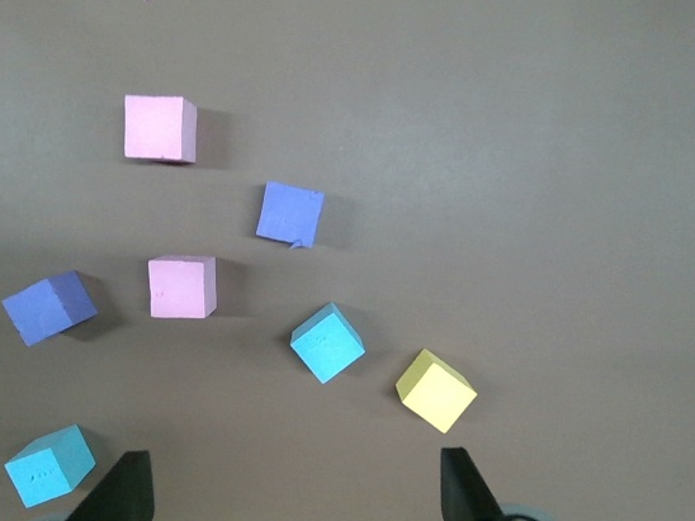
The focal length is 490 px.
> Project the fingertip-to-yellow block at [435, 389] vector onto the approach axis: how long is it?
Approx. 37.2 cm
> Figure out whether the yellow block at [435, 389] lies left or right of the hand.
Right
